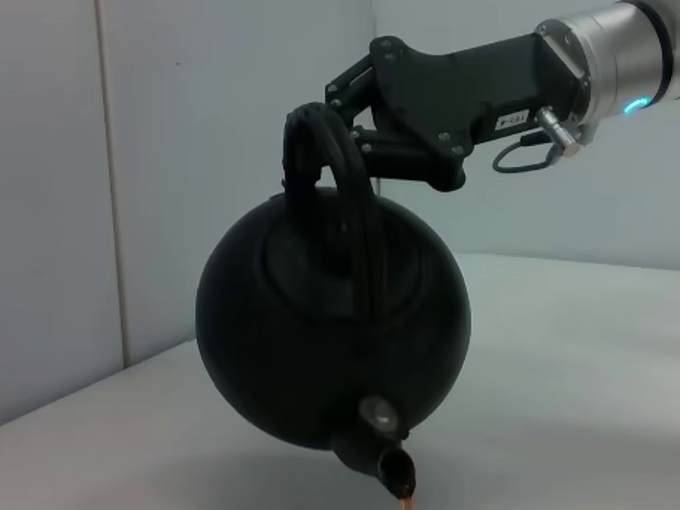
From where the picture was taken, the spout at [389, 458] is about 34.7 cm away.
From where the picture was taken, the spot at [492, 278] is about 84.6 cm away.
From where the picture was taken, the spot at [383, 415] is about 35.4 cm away.
From where the picture was taken, the spot at [134, 149] is about 63.2 cm away.
From where the picture was taken, the spot at [318, 14] is about 82.8 cm away.
From where the picture was taken, the spot at [551, 358] is about 63.0 cm away.
In camera coordinates, the spot at [276, 11] has a depth of 76.9 cm.
Seen from the camera, the spot at [84, 500] lies at a depth of 45.6 cm.
